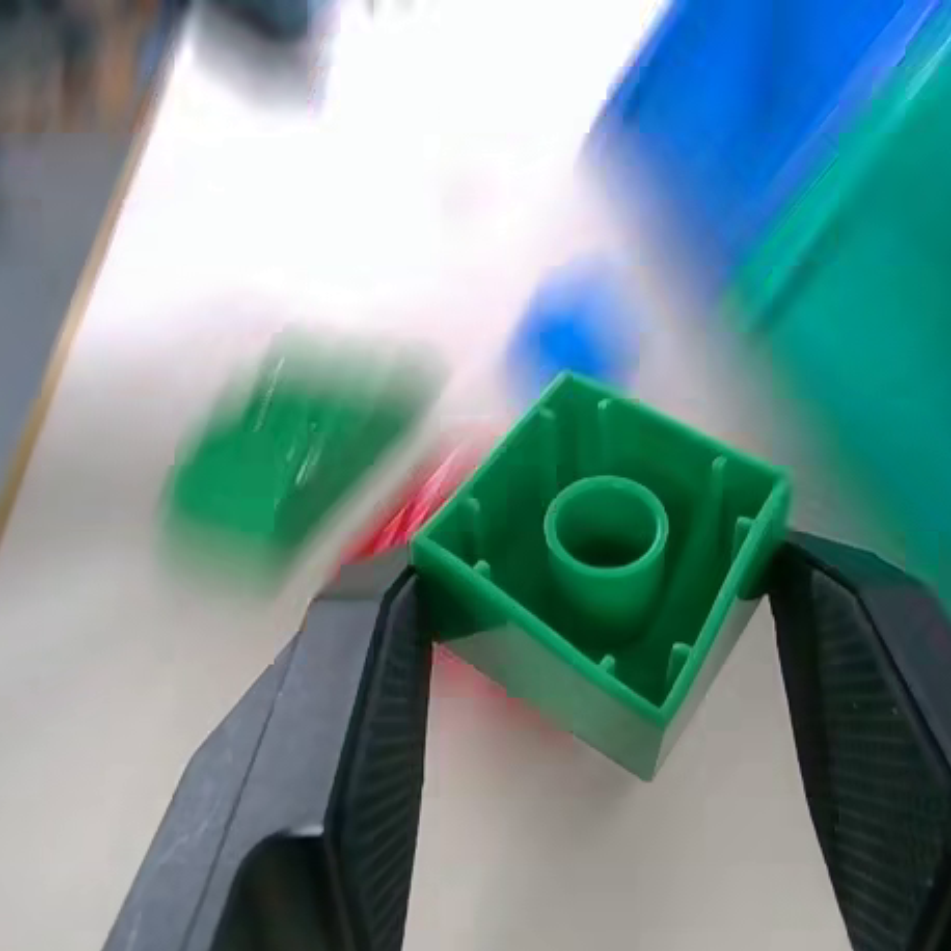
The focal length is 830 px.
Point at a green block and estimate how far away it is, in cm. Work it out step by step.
Pixel: (285, 447)
Opposite edges: (241, 395), (347, 492)
Apparent size = sqrt((347 - 241)^2 + (492 - 395)^2) = 144 px
True size ≈ 3.3 cm
Distance = focal length * true size / apparent size = 830 * 3.3 / 144 = 19.0 cm
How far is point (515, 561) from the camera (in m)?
0.102
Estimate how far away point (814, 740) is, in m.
0.082
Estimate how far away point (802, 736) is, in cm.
8.5
